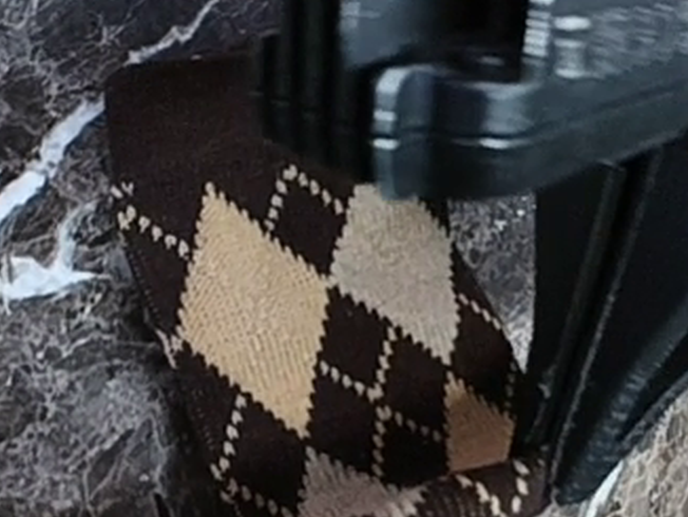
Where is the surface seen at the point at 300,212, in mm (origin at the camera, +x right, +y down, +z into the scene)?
(-10, -10, 161)

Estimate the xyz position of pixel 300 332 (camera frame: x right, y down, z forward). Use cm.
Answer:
(-0.9, 1.6, 15.5)

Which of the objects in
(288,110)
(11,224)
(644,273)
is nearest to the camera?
(288,110)

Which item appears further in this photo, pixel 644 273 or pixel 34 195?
pixel 34 195

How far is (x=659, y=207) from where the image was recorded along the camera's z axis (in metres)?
0.111

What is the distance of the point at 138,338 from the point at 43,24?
0.249 feet

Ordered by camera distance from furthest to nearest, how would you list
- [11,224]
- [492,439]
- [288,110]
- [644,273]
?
[492,439]
[11,224]
[644,273]
[288,110]

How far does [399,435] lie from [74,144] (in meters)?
0.096

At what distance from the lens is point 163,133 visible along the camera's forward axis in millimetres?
154

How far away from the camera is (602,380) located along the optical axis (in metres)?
0.123

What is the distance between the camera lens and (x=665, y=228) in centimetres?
11.0

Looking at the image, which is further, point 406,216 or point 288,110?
point 406,216

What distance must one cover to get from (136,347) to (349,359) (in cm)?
4.6

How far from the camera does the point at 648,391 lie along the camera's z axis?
0.137m

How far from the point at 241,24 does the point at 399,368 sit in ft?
0.309

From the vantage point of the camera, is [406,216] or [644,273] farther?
[406,216]

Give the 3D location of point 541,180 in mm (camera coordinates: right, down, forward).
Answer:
(18, -7, 65)

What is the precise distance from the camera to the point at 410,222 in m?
0.174

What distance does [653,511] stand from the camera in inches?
7.90

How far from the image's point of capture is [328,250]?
0.532ft

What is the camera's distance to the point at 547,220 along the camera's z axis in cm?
13.0

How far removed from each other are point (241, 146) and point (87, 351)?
0.180ft
